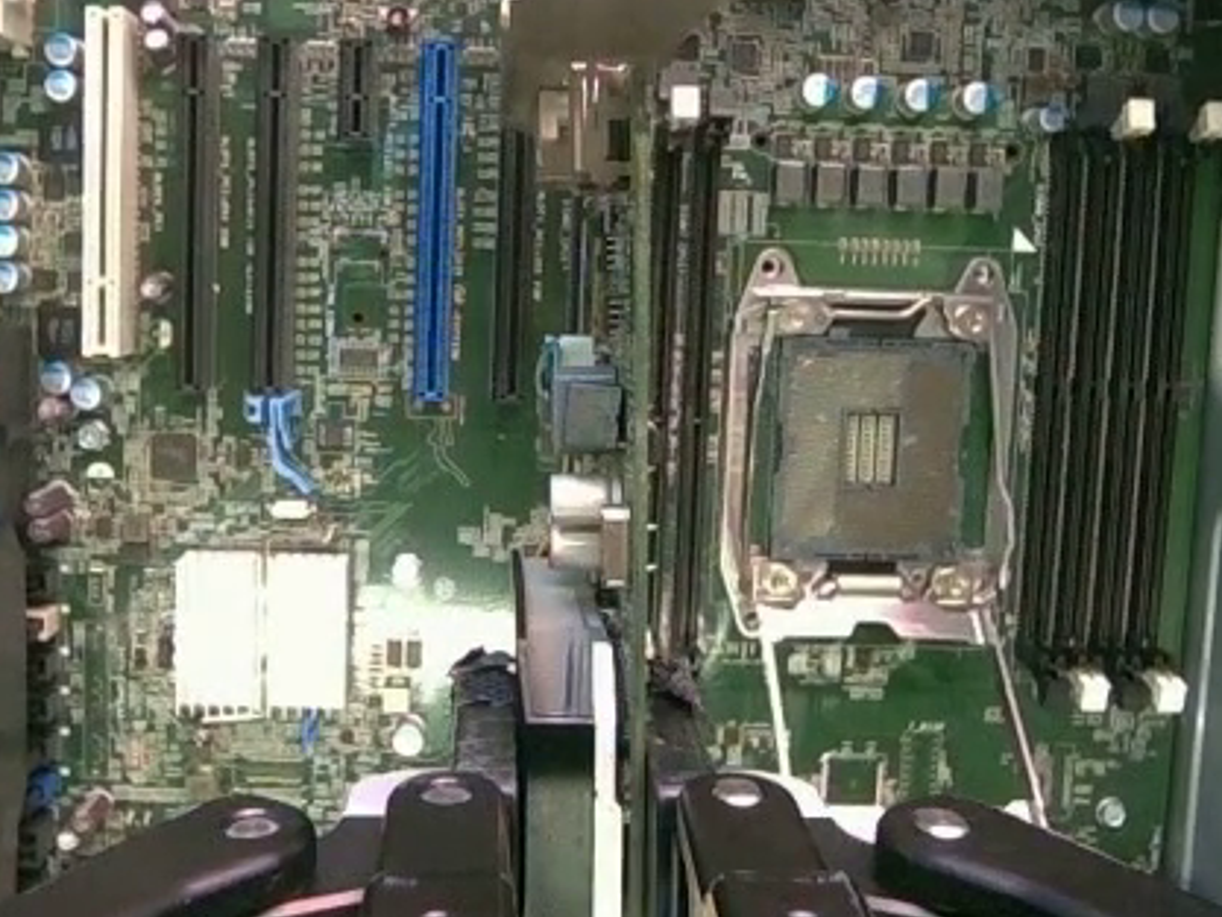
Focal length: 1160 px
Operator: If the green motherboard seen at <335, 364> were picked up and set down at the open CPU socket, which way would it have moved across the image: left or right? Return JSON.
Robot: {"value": "right"}
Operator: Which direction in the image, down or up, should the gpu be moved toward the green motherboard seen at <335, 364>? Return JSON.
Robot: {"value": "up"}
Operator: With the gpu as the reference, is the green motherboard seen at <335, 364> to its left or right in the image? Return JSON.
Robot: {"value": "left"}
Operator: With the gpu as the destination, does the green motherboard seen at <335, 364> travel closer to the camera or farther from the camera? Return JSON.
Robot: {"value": "closer"}
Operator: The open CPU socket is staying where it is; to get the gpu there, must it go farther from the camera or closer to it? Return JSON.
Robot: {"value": "farther"}
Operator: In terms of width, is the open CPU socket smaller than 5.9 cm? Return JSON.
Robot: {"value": false}
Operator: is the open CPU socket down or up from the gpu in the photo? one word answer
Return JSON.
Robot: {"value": "up"}
